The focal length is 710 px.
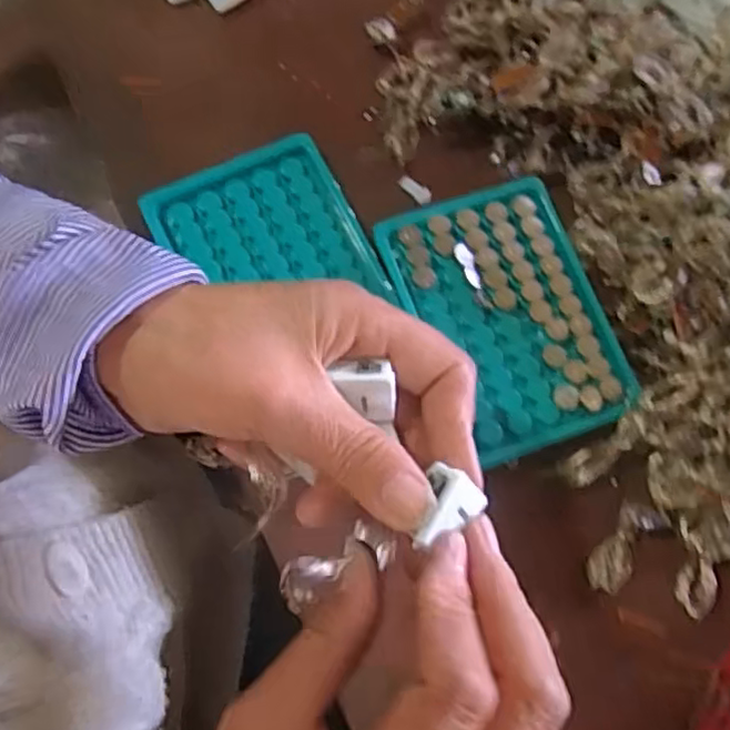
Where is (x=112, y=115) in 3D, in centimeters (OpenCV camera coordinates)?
(-13.9, -13.7, 39.1)

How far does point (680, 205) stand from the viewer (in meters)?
0.363

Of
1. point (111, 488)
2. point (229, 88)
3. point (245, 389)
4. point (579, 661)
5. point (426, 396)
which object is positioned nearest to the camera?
point (245, 389)

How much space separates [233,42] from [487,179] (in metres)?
0.168

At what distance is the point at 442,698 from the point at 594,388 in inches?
7.87

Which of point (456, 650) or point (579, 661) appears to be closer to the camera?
point (456, 650)

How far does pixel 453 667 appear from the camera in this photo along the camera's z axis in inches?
7.52

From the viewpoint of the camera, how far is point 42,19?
390 millimetres

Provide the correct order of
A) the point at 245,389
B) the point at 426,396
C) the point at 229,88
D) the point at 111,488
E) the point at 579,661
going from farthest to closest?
the point at 229,88, the point at 111,488, the point at 579,661, the point at 426,396, the point at 245,389

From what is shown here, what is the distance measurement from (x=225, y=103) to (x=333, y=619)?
0.297 meters

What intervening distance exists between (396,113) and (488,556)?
25.9 cm

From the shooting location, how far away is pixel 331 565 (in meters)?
0.267

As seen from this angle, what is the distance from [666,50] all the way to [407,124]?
0.143 metres

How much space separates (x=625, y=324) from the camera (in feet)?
1.215

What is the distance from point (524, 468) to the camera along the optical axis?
0.345 metres

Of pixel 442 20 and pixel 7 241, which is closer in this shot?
pixel 7 241

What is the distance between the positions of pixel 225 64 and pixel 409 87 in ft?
0.347

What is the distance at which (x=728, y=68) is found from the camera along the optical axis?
414mm

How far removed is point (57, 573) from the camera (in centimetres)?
30.5

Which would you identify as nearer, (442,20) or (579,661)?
(579,661)

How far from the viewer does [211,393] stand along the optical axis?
0.742ft

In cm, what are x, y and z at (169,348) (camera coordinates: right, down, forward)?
(-6.3, -0.5, 22.8)

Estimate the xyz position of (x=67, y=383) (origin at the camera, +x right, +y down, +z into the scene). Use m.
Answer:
(-0.093, 0.006, 0.223)
